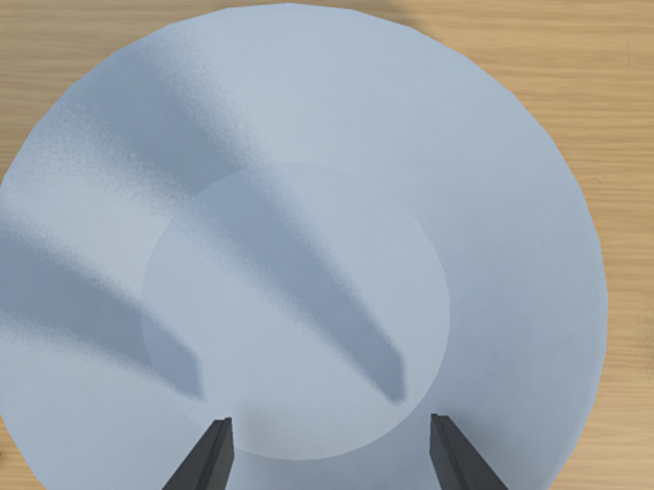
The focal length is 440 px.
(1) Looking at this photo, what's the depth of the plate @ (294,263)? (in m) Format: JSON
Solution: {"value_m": 0.14}
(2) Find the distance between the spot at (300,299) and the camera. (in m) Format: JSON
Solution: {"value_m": 0.14}
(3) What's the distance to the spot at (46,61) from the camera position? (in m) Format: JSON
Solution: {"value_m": 0.13}
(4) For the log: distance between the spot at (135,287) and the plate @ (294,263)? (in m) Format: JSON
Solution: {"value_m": 0.05}
